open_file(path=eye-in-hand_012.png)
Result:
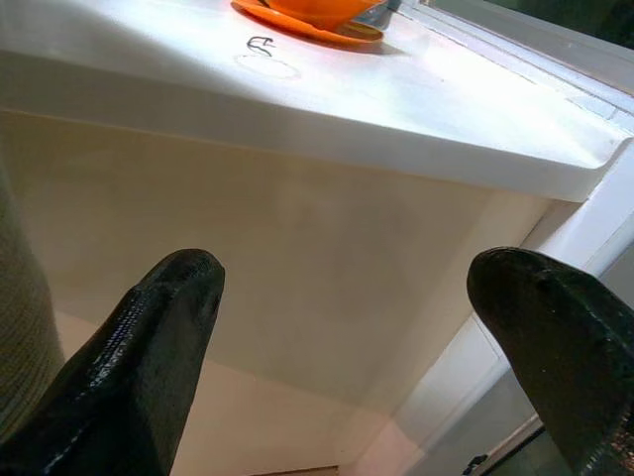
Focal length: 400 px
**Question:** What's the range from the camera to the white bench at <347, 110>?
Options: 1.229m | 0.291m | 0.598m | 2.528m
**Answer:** 0.291m

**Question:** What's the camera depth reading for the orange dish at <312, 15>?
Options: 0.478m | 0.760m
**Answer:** 0.478m

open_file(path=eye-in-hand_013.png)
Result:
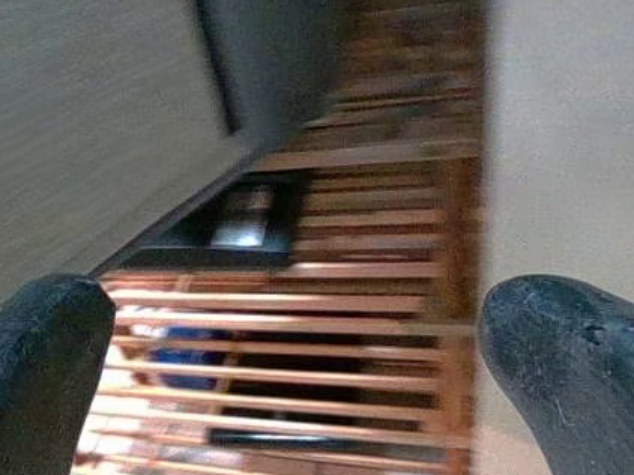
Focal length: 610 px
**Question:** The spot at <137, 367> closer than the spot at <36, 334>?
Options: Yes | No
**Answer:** No

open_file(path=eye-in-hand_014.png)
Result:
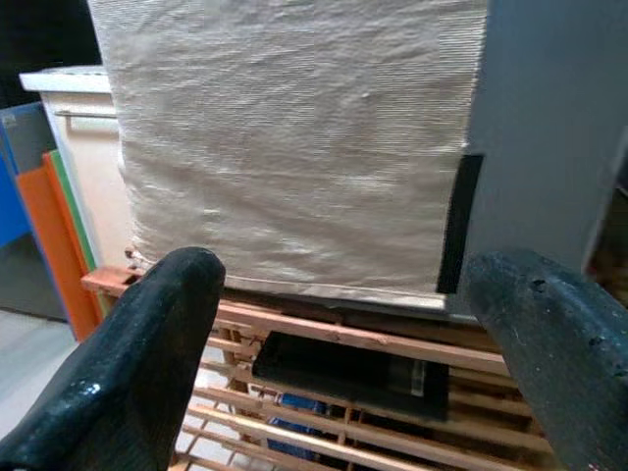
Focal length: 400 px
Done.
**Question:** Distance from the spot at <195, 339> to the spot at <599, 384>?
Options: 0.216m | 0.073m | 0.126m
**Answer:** 0.073m

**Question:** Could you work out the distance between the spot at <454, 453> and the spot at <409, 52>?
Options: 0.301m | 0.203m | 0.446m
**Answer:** 0.446m

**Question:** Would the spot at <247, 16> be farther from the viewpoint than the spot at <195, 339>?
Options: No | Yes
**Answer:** Yes

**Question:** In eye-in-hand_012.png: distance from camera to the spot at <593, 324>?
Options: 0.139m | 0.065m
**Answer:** 0.065m

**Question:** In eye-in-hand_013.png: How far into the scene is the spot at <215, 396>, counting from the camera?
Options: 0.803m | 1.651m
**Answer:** 0.803m

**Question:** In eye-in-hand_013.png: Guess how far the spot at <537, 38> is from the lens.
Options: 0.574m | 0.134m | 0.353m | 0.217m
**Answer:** 0.353m

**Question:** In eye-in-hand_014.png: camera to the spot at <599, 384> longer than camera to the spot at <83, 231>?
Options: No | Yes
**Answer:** No

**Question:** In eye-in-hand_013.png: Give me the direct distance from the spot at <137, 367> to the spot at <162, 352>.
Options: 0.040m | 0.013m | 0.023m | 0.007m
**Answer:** 0.040m

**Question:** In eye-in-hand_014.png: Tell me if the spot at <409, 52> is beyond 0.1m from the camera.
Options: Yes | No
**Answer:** Yes

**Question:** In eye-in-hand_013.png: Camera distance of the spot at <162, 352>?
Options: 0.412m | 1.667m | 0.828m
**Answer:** 0.828m

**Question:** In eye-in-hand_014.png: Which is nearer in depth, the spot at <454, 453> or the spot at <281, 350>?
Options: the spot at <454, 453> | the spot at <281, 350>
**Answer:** the spot at <454, 453>

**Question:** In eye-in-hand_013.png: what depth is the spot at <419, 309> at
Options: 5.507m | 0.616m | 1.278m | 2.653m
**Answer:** 0.616m

